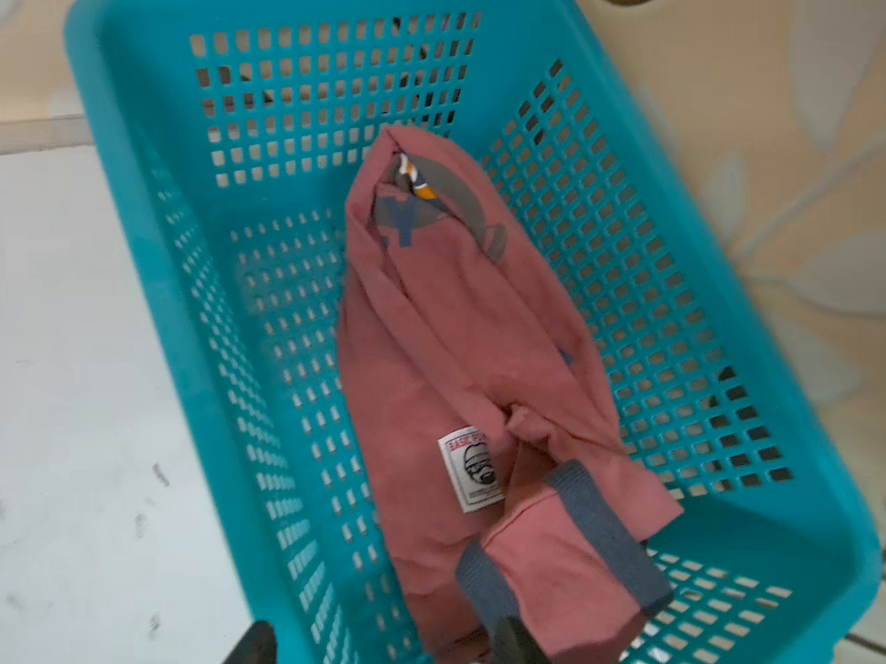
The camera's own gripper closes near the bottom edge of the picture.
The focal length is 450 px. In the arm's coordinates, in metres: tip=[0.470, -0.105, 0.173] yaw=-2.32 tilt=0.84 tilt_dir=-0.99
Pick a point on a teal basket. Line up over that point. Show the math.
Teal basket: pixel (158, 229)
Where the gripper would land: (321, 609)
Error right in the image ≈ -0.070 m
Error up in the image ≈ 0.122 m
Image right, in the arm's axes = (cos(yaw), sin(yaw)) = (cos(-2.32), sin(-2.32)) = (-0.681, -0.732)
Image up, in the arm's axes = (-sin(yaw), cos(yaw)) = (0.732, -0.681)
Move = error right × image right + error up × image up = -0.070 × (-0.681, -0.732) + 0.122 × (0.732, -0.681) = (0.137, -0.032) m
Goal = tip + move = (0.470, -0.105) + (0.137, -0.032) = (0.607, -0.137) m
Distance to move = √(0.137² + (-0.032)²) = 0.141 m
Lined up before the move (within 0.02 m)? 0.141 ≥ 0.02, so no
